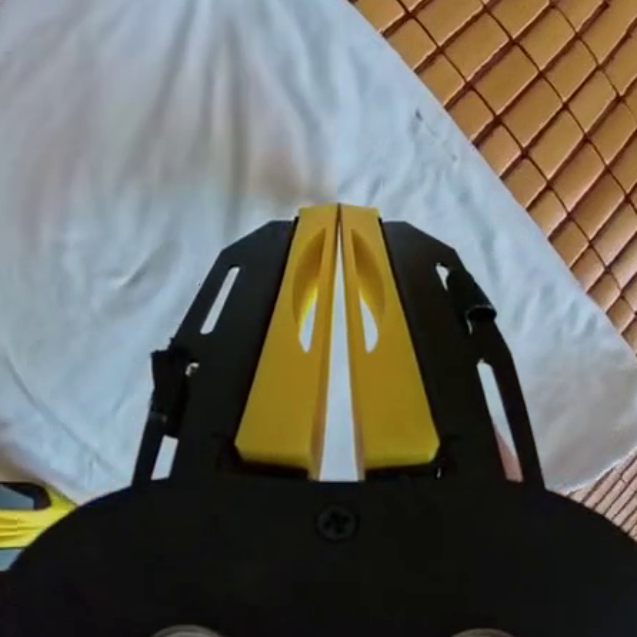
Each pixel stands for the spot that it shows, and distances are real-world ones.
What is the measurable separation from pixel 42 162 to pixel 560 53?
0.279 m

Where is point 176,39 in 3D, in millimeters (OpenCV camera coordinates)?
(-69, -123, 146)

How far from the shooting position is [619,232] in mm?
196

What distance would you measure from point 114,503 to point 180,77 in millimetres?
168

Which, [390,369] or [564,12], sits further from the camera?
[564,12]

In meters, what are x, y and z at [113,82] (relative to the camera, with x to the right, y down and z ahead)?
(-0.099, -0.104, 0.151)

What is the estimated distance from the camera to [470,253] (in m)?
0.191

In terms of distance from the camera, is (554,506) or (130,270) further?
(130,270)

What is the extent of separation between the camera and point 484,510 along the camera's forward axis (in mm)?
52

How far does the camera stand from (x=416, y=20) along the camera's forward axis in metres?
0.149

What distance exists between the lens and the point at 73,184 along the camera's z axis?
163 mm

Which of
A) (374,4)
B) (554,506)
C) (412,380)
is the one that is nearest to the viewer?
(554,506)

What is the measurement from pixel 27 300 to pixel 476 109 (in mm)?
252

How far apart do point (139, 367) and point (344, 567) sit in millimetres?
163

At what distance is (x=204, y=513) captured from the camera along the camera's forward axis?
54 millimetres

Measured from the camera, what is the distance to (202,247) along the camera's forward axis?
0.556 feet

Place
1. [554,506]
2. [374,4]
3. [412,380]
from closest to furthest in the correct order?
1. [554,506]
2. [412,380]
3. [374,4]

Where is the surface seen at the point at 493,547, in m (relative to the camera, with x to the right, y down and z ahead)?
(0.023, 0.033, 0.048)

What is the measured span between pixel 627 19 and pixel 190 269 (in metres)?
0.287

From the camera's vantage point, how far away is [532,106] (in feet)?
0.549

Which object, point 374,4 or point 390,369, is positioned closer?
point 390,369

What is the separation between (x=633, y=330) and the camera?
0.722ft

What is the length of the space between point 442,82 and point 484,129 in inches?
1.30
